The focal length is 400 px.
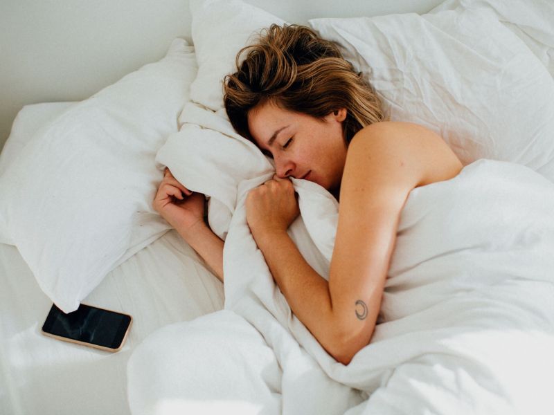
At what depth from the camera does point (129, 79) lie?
3.68 feet

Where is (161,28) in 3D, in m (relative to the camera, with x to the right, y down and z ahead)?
(-0.35, -0.54, 1.23)

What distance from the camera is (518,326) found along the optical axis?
1.99 ft

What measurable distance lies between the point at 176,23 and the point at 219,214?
2.11 ft

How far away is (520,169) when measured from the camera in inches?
33.2

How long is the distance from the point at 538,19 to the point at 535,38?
0.17 feet

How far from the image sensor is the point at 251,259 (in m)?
0.87

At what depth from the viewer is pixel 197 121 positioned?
1.04 meters

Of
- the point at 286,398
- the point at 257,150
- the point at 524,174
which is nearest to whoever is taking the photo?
the point at 286,398

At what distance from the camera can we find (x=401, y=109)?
3.42ft

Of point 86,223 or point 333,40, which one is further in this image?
point 333,40

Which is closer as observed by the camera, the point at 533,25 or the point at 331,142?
the point at 331,142

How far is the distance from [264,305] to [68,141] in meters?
0.60

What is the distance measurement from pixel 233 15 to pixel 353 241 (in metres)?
0.77

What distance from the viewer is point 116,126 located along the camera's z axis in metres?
1.03

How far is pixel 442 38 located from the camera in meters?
1.04

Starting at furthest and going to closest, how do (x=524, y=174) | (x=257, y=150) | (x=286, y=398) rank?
(x=257, y=150)
(x=524, y=174)
(x=286, y=398)

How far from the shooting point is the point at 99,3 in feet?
3.67

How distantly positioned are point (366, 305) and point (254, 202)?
36 centimetres

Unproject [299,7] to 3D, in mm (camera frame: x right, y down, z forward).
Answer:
(70, -622, 1251)

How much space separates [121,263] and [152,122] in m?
0.37

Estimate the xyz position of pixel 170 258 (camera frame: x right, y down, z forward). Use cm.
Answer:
(-27, 13, 101)

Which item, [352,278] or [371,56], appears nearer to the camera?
[352,278]
